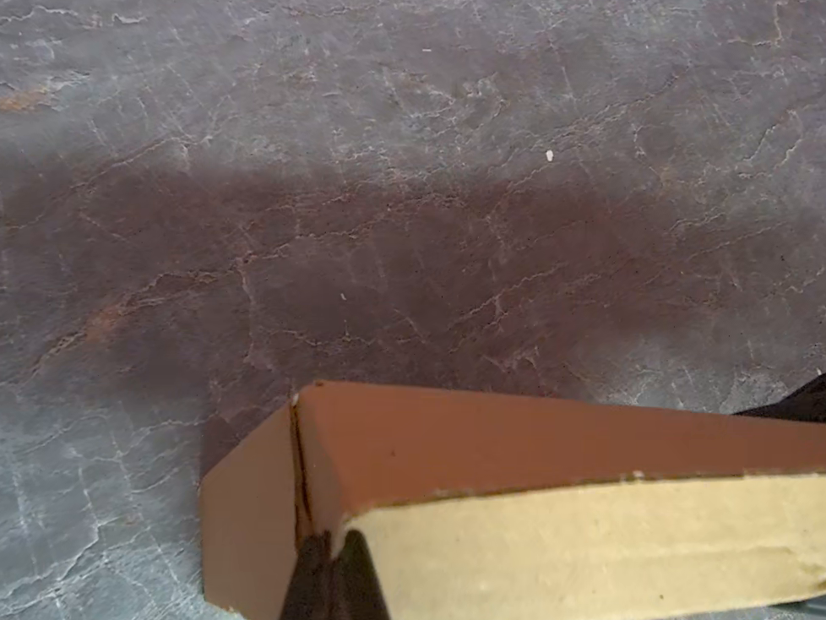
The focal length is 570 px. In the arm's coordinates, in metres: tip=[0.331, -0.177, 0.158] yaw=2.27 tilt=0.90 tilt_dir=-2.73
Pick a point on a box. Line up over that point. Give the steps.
Box: pixel (580, 536)
Spot straight below the gripper: (208, 527)
Gap right in the image: about 0.057 m
Gap up in the image: about 0.002 m
Image right, in the arm's axes = (cos(yaw), sin(yaw)) = (cos(2.27), sin(2.27)) = (-0.644, 0.765)
Image up, in the arm's axes = (-sin(yaw), cos(yaw)) = (-0.765, -0.644)
Move = gap right * image right + gap up * image up = 0.057 * (-0.644, 0.765) + 0.002 * (-0.765, -0.644) = (-0.038, 0.042) m
Target = tip + move = (0.331, -0.177) + (-0.038, 0.042) = (0.293, -0.135) m
Length of the move = sqrt((-0.038)^2 + 0.042^2) = 0.057 m
Lined up to begin with (within 0.02 m)? 0.057 >= 0.02, so no
